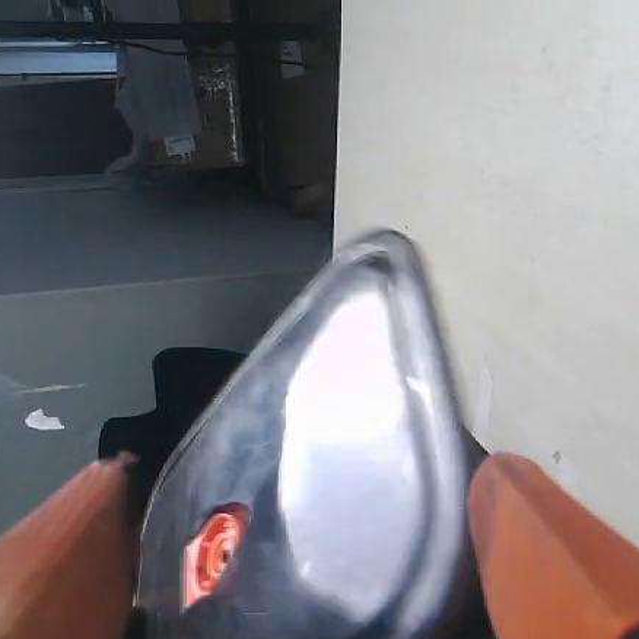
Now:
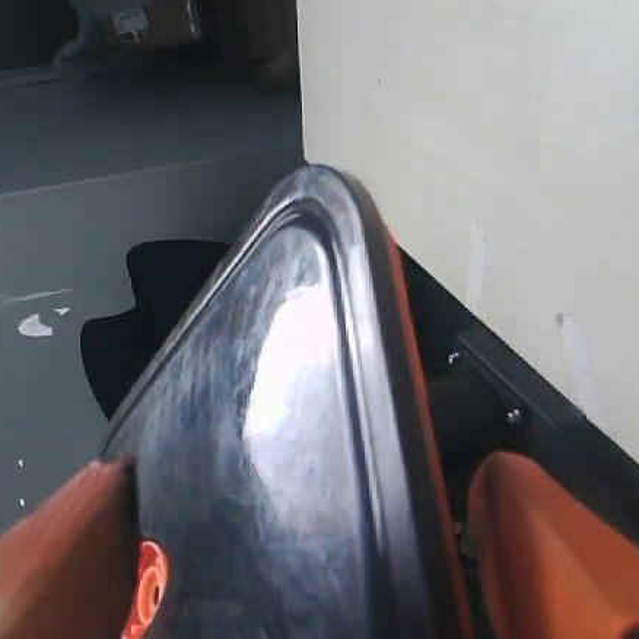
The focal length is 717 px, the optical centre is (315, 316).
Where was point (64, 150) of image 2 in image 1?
[105, 256]
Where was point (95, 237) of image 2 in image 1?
[124, 338]
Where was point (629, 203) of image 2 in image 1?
[617, 359]
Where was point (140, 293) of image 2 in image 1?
[160, 397]
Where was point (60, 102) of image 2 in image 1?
[105, 211]
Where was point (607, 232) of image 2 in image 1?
[598, 382]
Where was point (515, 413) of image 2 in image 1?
hidden
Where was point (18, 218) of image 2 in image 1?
[54, 315]
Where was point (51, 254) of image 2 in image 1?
[80, 351]
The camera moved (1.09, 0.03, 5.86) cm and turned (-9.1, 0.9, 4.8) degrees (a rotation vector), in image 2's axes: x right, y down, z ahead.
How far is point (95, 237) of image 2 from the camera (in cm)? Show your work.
In image 1: (124, 338)
Lens distortion: small
With the camera's turn undone = (124, 338) rotated by (9.1, -0.9, -4.8) degrees = (108, 240)
Shift in x = 108 - 95 = 13 px
Pixels from centre = 108 - 315 = -207 px
Depth = (focal length * move right - pixels from centre * move ahead) / shift = (717 * 1.09 - (-207) * 5.86) / 13 = (781.53 - (-1213.02)) / 13 = 1994.55 / 13 = 153.4 cm
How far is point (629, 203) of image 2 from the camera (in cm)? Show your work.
In image 1: (617, 359)
Lens distortion: small
With the camera's turn undone = (617, 359) rotated by (9.1, -0.9, -4.8) degrees = (603, 220)
Shift in x = 603 - 629 = -26 px
Pixels from centre = 603 - 315 = 288 px
Depth = (focal length * move right - pixels from centre * move ahead) / shift = (717 * 1.09 - 288 * 5.86) / (-26) = (781.53 - 1687.68) / (-26) = -906.15 / (-26) = 34.9 cm
